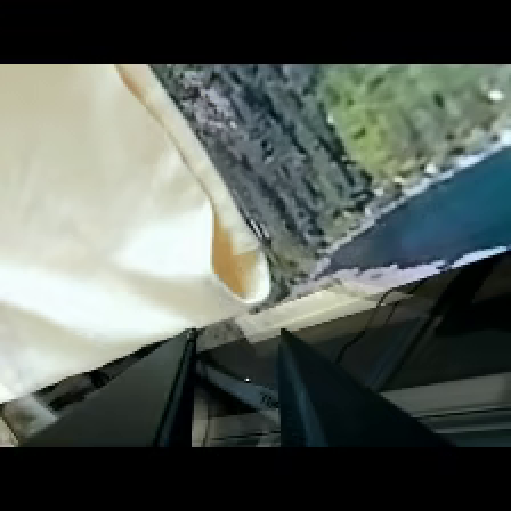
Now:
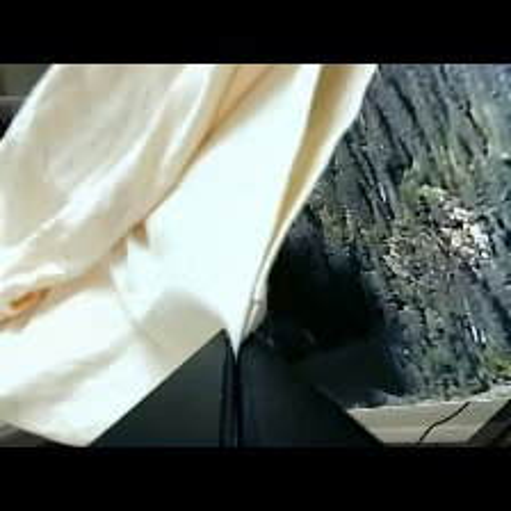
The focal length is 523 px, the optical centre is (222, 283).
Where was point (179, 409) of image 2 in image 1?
on the gripper
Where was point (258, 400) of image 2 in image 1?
on the gripper
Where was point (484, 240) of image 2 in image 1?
[225, 108]
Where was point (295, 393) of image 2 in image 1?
on the gripper
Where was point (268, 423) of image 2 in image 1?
on the gripper
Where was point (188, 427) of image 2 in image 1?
on the gripper
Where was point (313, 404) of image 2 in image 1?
on the gripper
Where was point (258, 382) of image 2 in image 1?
on the gripper
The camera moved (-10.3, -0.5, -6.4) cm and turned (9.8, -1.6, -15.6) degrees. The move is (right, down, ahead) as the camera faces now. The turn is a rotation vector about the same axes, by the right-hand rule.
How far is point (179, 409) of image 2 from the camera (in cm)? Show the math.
In image 1: it moves with the camera, so can't triangulate
Depth by eye ≈ 11.1 cm
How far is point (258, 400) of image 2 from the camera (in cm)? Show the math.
In image 1: it moves with the camera, so can't triangulate
Depth by eye ≈ 11.8 cm
